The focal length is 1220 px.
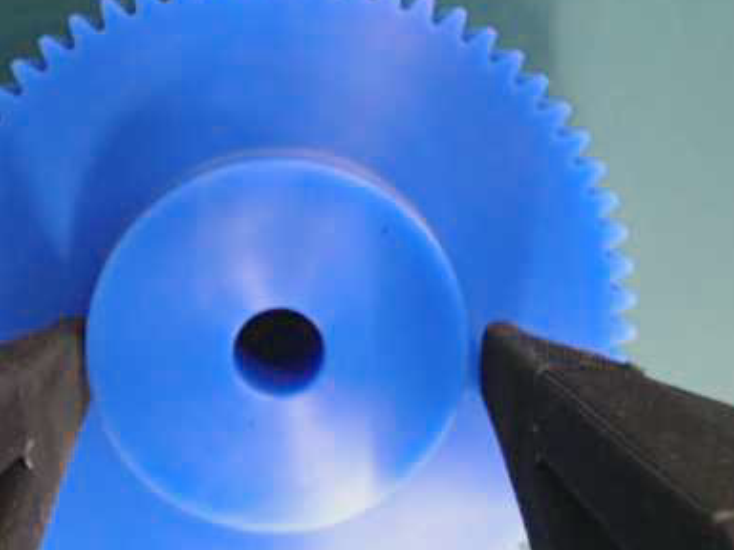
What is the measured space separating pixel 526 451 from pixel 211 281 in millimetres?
41

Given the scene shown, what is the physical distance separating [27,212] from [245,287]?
0.04m

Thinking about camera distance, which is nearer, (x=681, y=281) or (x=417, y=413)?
(x=417, y=413)

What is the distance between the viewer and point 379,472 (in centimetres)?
13.6

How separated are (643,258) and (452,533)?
0.153ft

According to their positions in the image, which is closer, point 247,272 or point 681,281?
point 247,272

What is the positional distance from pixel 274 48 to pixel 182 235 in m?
0.03

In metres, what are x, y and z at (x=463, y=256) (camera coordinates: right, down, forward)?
(0.013, -0.002, 0.161)

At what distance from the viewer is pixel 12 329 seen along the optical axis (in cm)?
15.8

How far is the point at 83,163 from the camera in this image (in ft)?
0.51

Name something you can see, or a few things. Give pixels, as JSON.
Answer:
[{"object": "small gear", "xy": [276, 319]}]

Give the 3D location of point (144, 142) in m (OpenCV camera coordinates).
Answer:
(-0.029, -0.017, 0.156)

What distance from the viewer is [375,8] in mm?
157

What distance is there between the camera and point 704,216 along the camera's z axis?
173mm

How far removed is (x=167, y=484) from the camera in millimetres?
136

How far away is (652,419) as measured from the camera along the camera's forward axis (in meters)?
0.11

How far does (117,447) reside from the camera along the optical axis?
0.494 feet
